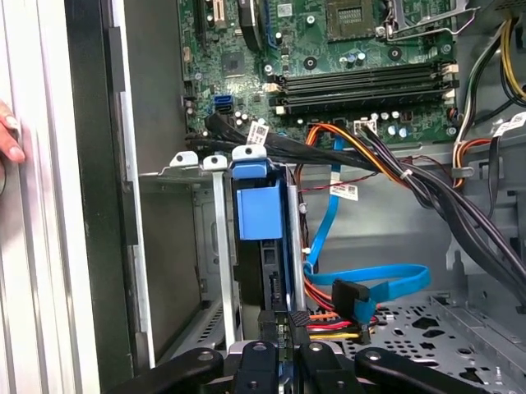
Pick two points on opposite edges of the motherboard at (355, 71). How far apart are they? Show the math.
Actual span ≈ 24.1 cm
Edges: (183, 71), (457, 71)
Span in the image = 457 - 183 = 274 px
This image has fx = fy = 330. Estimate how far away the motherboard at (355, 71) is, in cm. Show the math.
Depth = focal length * actual span / span in the image = 330 * 24.1 / 274 = 29.0 cm
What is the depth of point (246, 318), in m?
0.174
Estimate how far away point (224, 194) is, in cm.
17.2
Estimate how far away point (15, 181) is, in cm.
35.6
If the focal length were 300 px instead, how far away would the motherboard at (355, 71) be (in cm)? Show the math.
Depth = focal length * actual span / span in the image = 300 * 24.1 / 274 = 26.4 cm
